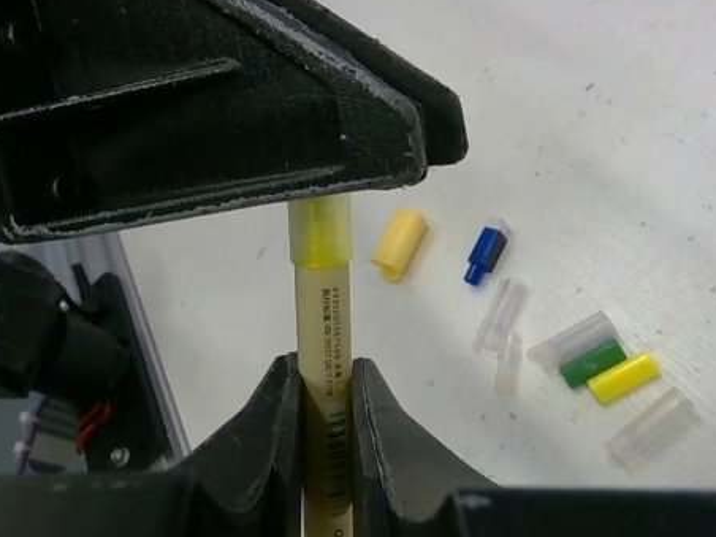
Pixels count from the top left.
Q1. Distance of the surface at (x=175, y=165) from camera < 6 centimetres?
[A] Yes
[B] No
A1. B

Q2. Does the surface at (x=605, y=298) fall at a range of less than 20 centimetres from the camera?
[A] No
[B] Yes
A2. A

Q3. Give the depth of the surface at (x=651, y=192) relative to the camera.
[A] 66.9 centimetres
[B] 16.4 centimetres
[C] 33.1 centimetres
[D] 135.2 centimetres
A3. C

Q4. Depth estimate for the surface at (x=176, y=284), please.
[A] 14.4 centimetres
[B] 51.0 centimetres
[C] 7.6 centimetres
[D] 27.1 centimetres
A4. B

Q5. camera to the surface at (x=480, y=113) distance pls
[A] 41.7 centimetres
[B] 82.6 centimetres
A5. A

